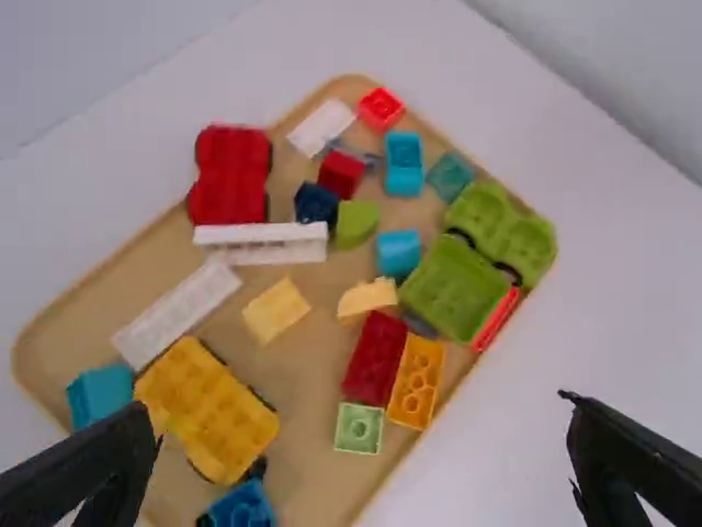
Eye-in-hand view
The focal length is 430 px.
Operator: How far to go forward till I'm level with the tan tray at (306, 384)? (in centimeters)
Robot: roughly 18.2 cm
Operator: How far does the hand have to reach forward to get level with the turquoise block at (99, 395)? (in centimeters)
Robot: roughly 14.6 cm
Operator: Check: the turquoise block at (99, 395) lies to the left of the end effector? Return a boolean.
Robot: true
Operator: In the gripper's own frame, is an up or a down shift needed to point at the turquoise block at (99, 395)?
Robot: down
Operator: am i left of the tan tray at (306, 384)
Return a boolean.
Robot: false
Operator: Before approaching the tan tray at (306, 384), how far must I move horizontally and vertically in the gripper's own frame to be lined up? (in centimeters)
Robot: 4.1 cm left, 14.9 cm down
